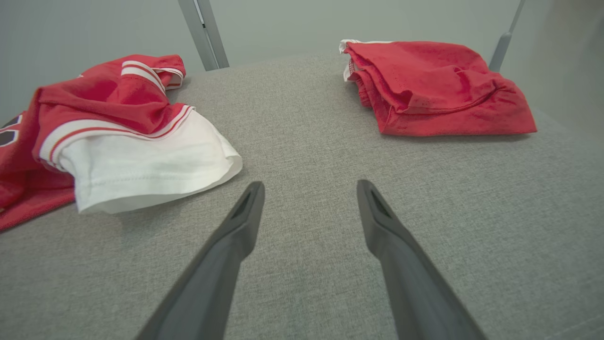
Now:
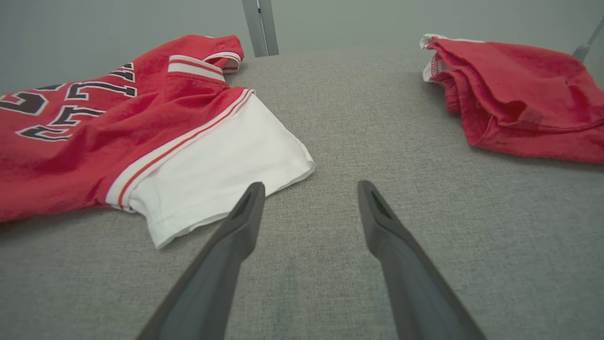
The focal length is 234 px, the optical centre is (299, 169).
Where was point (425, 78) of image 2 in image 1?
[345, 79]
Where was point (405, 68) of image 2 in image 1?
[333, 71]
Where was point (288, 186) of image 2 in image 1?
[217, 186]
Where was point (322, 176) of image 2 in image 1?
[253, 175]
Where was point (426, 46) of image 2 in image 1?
[343, 51]
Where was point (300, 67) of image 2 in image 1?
[240, 78]
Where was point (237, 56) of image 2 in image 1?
[179, 73]
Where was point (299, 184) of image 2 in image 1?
[232, 184]
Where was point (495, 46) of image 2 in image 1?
[399, 45]
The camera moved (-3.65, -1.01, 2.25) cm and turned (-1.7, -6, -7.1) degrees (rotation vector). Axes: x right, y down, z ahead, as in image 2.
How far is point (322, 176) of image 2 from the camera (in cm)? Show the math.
Match in image 1: (253, 175)
Lens distortion: small
Corrected for the turn = (253, 175) rotated by (1.7, 6, 7.1) degrees = (278, 164)
Disparity in x = 278 - 322 = -44 px
Pixels from centre = 278 - 299 = -21 px
Depth = (focal length * move right - pixels from centre * move ahead) / disparity = (234 * (-3.65) - (-21) * 2.25) / (-44) = (-854.1 - (-47.25)) / (-44) = -806.85 / (-44) = 18.3 cm
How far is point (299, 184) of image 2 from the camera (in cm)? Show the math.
Match in image 1: (232, 184)
Lens distortion: small
Corrected for the turn = (232, 184) rotated by (1.7, 6, 7.1) degrees = (257, 170)
Disparity in x = 257 - 299 = -42 px
Pixels from centre = 257 - 299 = -42 px
Depth = (focal length * move right - pixels from centre * move ahead) / disparity = (234 * (-3.65) - (-42) * 2.25) / (-42) = (-854.1 - (-94.5)) / (-42) = -759.6 / (-42) = 18.1 cm
